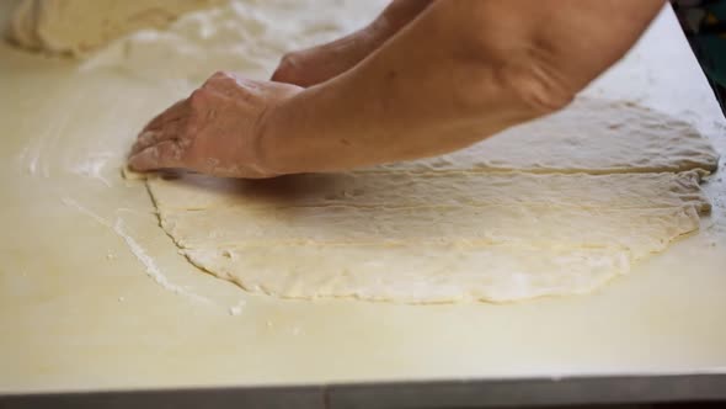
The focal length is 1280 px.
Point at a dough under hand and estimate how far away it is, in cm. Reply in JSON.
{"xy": [458, 213], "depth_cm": 119.4}
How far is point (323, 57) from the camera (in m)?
1.308
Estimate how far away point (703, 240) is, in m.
1.162
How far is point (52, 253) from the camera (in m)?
1.170
